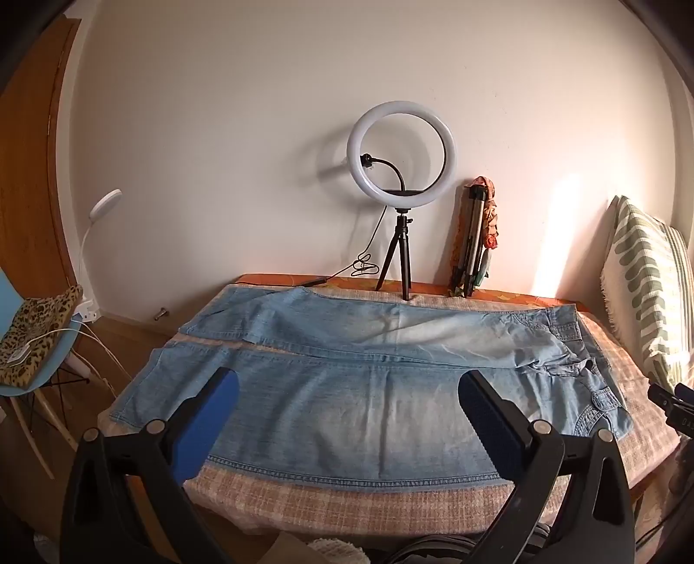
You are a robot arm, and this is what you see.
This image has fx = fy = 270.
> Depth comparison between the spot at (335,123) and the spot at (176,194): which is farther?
the spot at (176,194)
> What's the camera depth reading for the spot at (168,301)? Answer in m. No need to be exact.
0.98 metres
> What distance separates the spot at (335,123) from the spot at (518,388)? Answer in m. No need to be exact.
0.73 metres
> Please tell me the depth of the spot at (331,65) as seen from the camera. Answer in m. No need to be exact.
0.51 metres
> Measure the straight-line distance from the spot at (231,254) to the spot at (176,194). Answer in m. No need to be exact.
0.31 metres
